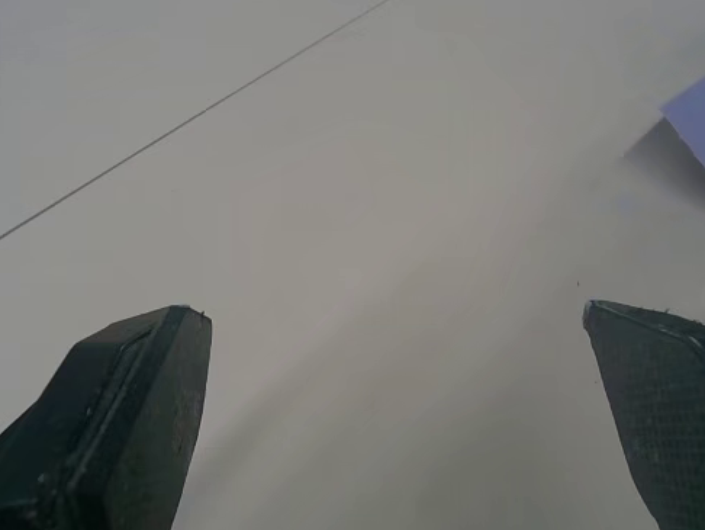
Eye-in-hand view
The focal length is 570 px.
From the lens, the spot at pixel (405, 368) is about 17.4 cm away.
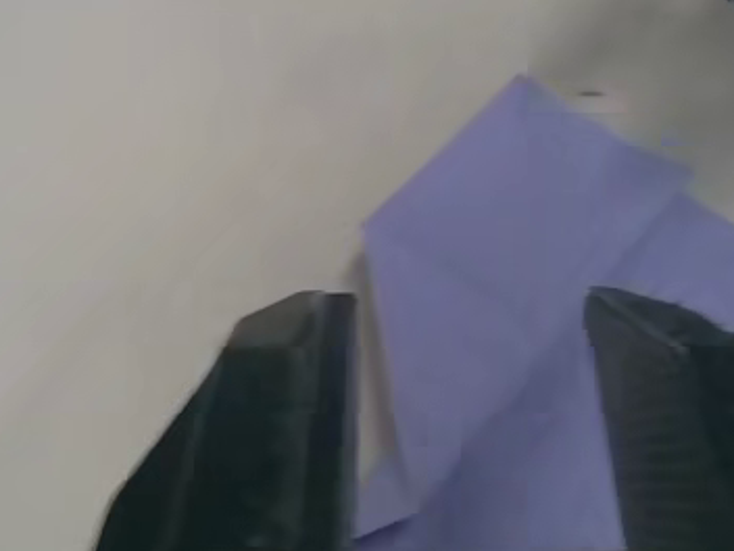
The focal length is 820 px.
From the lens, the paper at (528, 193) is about 21.0 cm away.
